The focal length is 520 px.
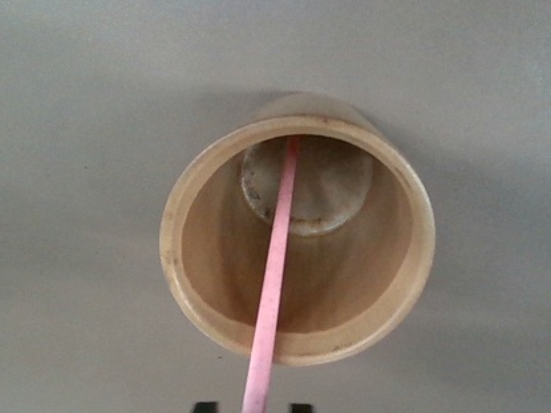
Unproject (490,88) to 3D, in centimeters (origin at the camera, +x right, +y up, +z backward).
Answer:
(10.9, 6.0, -26.2)

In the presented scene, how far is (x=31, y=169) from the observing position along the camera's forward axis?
0.945ft

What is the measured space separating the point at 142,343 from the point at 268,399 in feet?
0.284

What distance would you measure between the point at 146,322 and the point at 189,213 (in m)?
0.166

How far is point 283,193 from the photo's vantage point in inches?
8.68

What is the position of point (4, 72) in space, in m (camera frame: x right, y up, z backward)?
(-0.140, 0.069, -0.275)

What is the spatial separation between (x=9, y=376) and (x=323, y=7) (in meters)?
0.291

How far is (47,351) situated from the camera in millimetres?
318

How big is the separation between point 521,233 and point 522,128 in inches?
2.27

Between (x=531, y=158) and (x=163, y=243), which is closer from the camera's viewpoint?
(x=163, y=243)

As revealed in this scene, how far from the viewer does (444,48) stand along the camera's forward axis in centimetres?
25.8

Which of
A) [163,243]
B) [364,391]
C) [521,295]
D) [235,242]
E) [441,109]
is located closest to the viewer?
[163,243]

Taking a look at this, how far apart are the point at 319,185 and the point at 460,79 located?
89 mm

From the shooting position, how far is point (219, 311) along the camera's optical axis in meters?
0.174

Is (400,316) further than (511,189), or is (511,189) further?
(511,189)

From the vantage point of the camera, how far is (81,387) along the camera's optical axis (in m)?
0.324

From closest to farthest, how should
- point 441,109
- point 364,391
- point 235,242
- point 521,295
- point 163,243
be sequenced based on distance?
point 163,243, point 235,242, point 441,109, point 521,295, point 364,391

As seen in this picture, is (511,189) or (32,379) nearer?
(511,189)

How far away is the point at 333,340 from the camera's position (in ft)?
0.557

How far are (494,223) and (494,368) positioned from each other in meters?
0.093

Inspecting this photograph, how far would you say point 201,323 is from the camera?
0.165 m

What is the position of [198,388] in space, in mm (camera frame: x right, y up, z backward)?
(-49, -116, -319)

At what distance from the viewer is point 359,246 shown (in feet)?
0.754
